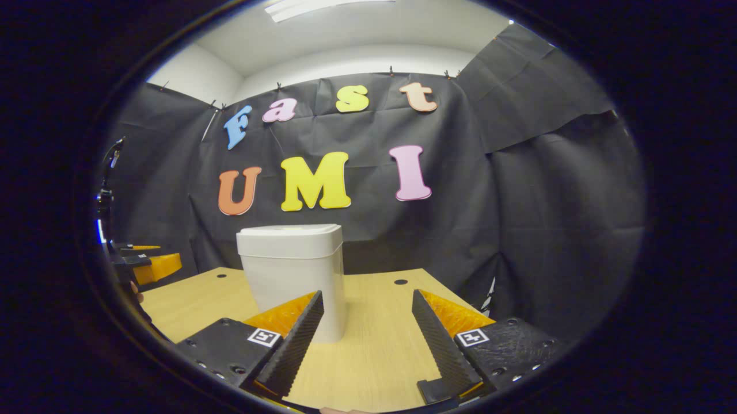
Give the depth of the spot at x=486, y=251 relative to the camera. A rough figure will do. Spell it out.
seven hundred seventy-five millimetres
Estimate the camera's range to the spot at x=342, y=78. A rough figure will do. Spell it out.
eight hundred eighty-six millimetres
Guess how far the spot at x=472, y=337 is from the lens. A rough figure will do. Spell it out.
sixty millimetres
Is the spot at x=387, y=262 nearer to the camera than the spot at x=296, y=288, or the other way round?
the spot at x=296, y=288
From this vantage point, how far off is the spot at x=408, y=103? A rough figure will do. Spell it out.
eight hundred forty-five millimetres
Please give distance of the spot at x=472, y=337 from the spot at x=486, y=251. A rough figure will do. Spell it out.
eight hundred ninety-eight millimetres
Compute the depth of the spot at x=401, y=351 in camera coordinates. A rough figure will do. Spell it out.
two hundred eighty-six millimetres
